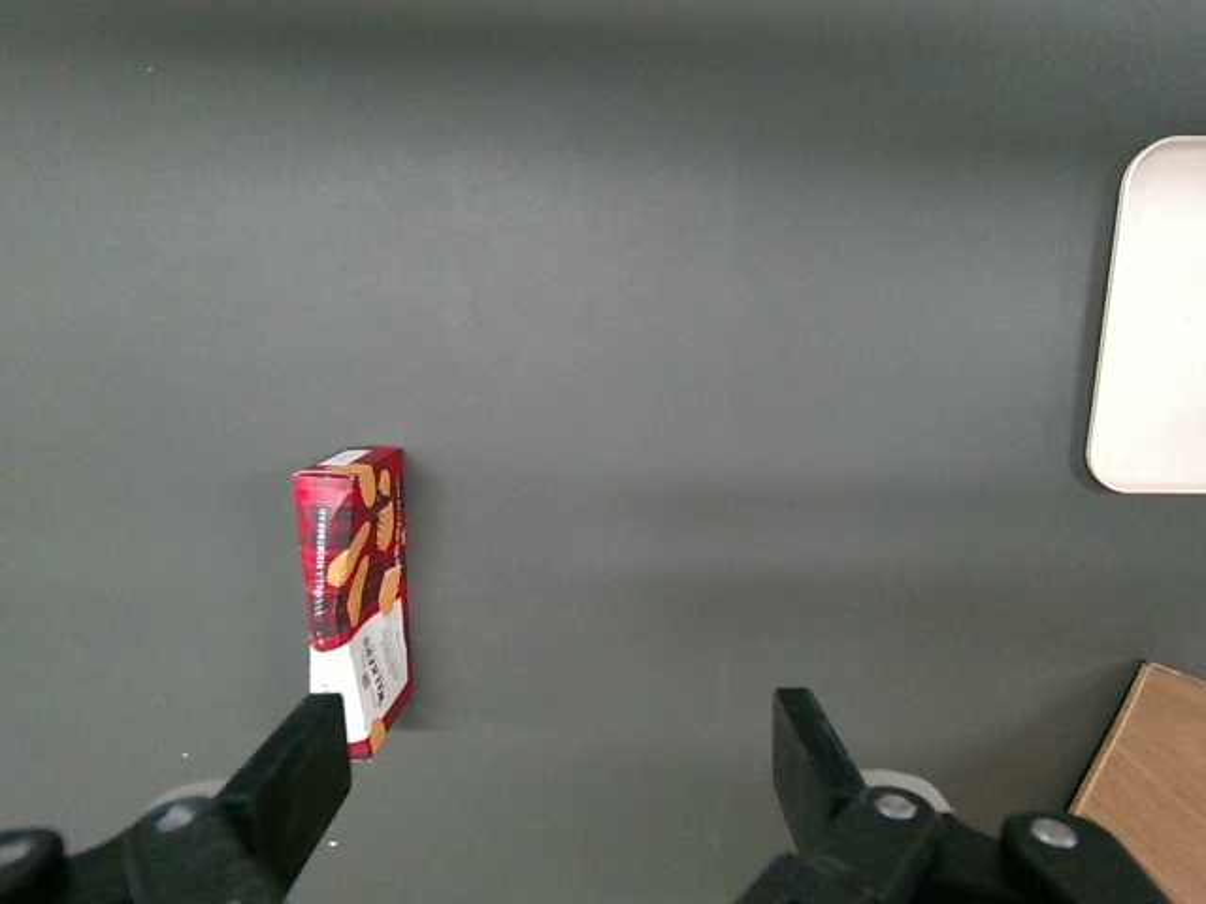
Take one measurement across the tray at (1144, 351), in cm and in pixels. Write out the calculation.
True size ≈ 25.4 cm
Opposite edges: (1144, 149), (1144, 494)
Size in pixels = 494 − 149 = 345 px
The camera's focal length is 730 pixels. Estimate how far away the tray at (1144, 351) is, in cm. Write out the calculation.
Distance = focal length × true size ÷ size in pixels = 730 × 25.4 ÷ 345 = 53.7 cm
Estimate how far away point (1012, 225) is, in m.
0.533
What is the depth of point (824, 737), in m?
0.120
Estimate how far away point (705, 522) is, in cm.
56.1
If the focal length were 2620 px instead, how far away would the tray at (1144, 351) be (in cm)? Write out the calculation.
Distance = focal length × true size ÷ size in pixels = 2620 × 25.4 ÷ 345 = 192.9 cm
